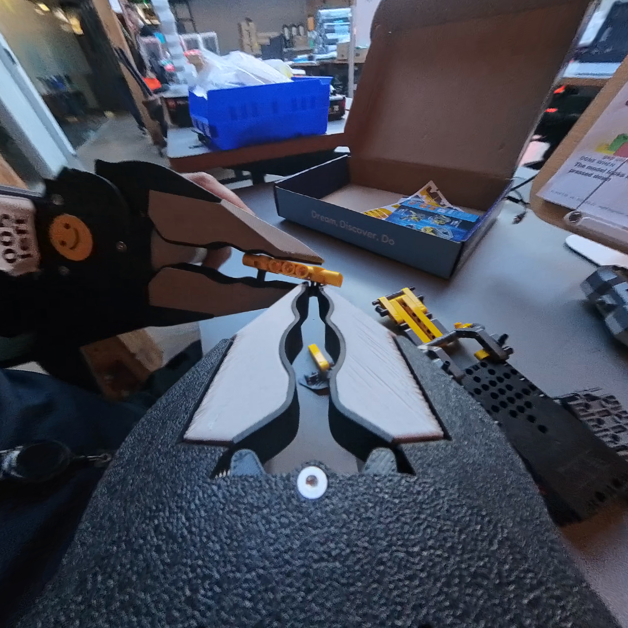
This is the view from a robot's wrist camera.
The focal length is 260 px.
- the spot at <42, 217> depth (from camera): 5.8 in
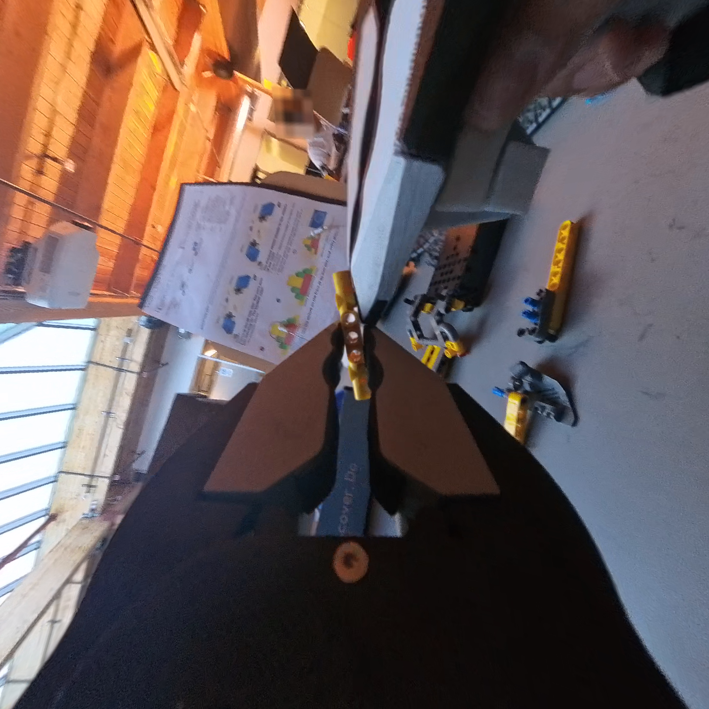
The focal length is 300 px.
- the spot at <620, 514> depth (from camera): 5.0 in
